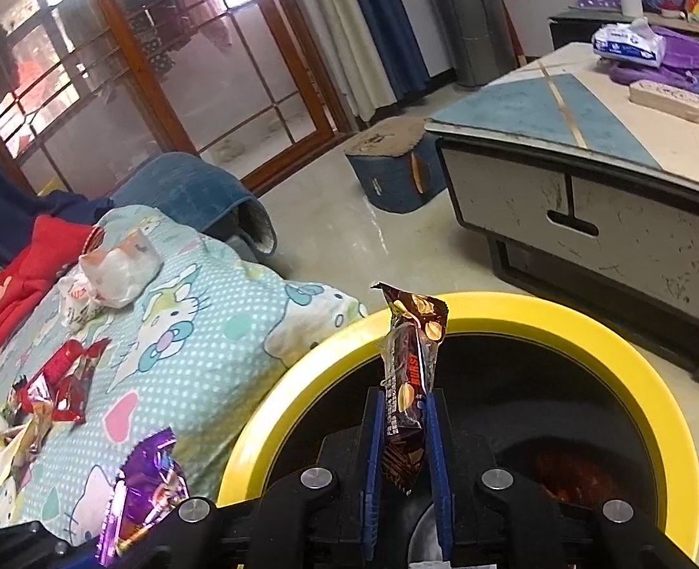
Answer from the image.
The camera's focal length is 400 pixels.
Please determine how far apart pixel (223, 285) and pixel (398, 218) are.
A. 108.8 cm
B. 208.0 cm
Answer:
A
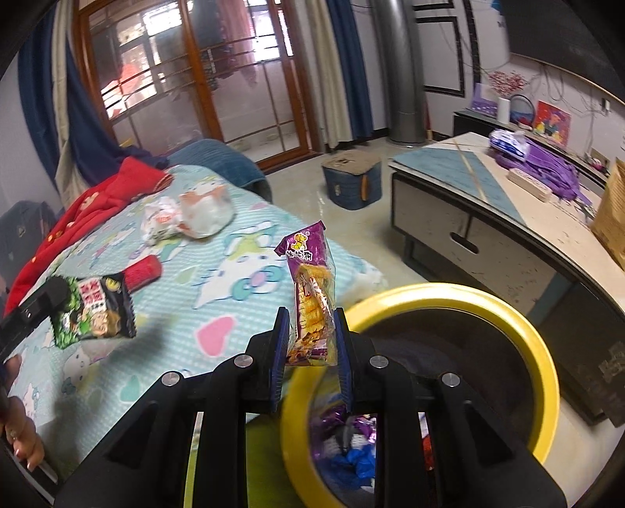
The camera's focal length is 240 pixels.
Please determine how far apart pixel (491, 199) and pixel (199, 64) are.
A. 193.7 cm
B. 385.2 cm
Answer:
A
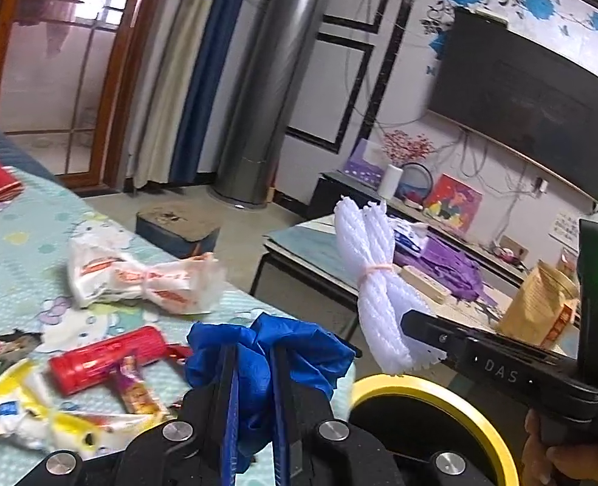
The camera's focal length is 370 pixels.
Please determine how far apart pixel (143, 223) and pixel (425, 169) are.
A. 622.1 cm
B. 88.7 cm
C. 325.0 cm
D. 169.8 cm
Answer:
D
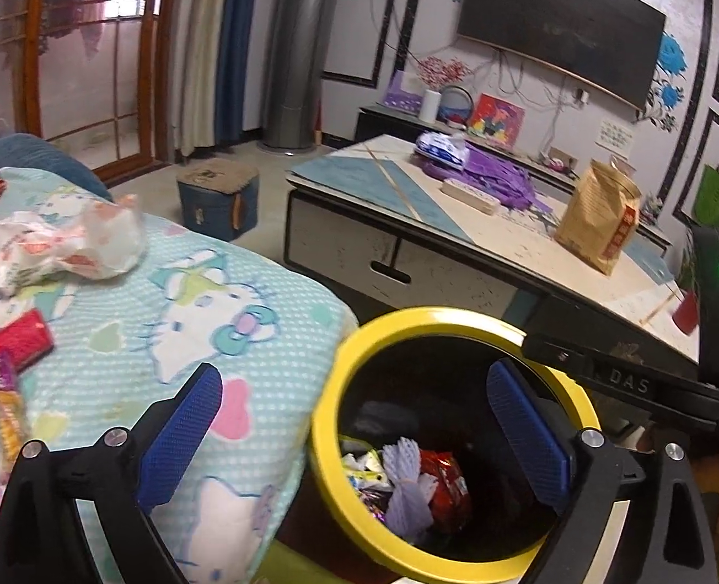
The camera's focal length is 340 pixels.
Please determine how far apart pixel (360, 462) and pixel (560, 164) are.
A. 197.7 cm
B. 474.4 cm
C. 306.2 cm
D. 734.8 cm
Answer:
A
